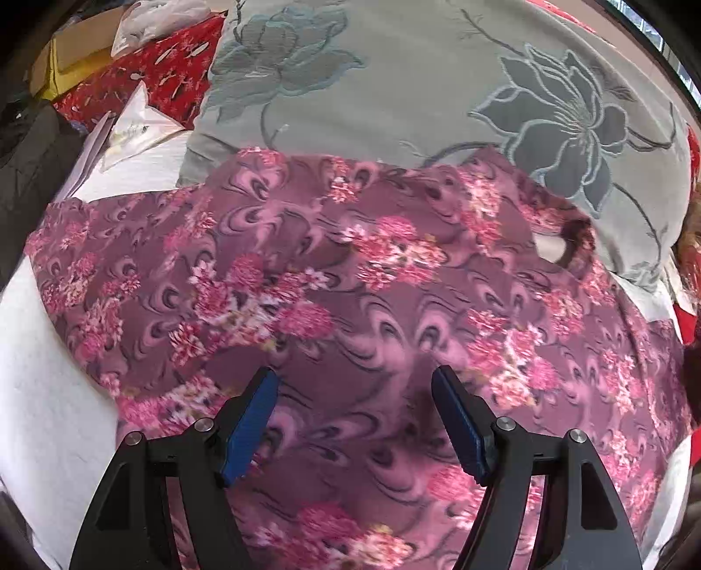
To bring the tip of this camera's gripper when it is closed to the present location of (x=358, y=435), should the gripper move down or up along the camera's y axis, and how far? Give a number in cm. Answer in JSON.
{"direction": "down", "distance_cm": 3.2}

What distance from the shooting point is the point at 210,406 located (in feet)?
0.377

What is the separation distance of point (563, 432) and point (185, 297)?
26.9cm

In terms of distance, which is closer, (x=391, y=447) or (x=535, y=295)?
(x=391, y=447)

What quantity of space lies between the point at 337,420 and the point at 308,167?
179 mm

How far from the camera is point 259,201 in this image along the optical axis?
0.182 meters

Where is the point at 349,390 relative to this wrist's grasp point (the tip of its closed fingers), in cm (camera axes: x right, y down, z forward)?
(-0.1, 1.2, 0.1)

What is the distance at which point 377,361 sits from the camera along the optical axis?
0.467 feet

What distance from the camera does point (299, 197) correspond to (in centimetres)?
19.2

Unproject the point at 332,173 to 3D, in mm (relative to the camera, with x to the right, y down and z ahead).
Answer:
(-15, -94, 191)

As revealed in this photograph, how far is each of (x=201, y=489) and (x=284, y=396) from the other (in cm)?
7.9

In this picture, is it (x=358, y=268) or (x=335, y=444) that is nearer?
(x=335, y=444)

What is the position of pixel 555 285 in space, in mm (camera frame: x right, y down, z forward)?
(174, -10, 184)

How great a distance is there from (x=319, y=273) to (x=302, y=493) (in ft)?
0.414

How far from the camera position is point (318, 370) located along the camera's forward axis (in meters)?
0.136

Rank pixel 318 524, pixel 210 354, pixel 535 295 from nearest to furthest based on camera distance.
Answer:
pixel 318 524 < pixel 210 354 < pixel 535 295

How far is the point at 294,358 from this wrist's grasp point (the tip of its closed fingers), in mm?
31

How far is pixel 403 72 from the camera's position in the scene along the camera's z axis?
168mm

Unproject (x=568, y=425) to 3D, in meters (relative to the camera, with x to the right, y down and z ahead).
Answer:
(0.158, 0.093, 0.133)

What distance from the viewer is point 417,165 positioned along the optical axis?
0.687ft

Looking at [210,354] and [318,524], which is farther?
[210,354]

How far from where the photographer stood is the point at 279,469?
0.347 feet

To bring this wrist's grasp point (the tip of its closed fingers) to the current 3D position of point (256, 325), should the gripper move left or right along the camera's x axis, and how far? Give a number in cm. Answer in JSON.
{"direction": "left", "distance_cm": 5.3}

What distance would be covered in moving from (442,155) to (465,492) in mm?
245

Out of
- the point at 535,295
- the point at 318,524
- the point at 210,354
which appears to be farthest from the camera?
the point at 535,295

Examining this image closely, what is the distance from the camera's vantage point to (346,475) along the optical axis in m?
0.108

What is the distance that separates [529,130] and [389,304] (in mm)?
208
